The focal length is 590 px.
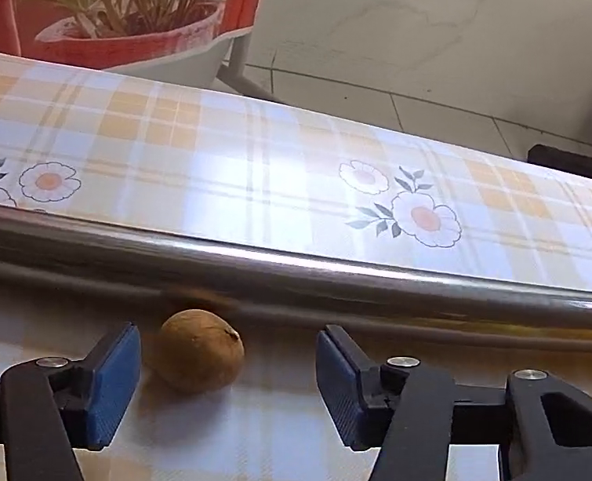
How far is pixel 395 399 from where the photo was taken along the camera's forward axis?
0.106 meters

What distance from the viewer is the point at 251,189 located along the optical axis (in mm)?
273

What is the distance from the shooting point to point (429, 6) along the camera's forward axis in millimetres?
1247

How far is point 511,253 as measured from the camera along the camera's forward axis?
0.955 ft

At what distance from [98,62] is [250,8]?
34.0 cm

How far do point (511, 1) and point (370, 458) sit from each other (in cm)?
132.3

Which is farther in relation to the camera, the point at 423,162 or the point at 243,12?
the point at 243,12

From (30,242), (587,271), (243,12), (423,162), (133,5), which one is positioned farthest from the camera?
(243,12)

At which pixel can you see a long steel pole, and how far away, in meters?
[236, 262], 0.201 meters

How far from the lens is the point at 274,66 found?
1313mm

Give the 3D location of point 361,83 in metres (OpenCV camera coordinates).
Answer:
(0.161, -0.373, 1.374)

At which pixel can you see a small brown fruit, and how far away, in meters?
[197,349], 0.179 meters

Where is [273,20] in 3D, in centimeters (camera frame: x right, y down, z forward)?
(-4.4, -48.4, 123.7)

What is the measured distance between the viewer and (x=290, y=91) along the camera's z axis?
129.4cm

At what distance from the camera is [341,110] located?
1291 millimetres

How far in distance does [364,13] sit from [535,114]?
0.566 m

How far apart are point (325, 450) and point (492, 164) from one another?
0.780 feet

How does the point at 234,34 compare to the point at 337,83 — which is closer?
the point at 234,34

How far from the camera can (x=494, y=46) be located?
1331 millimetres
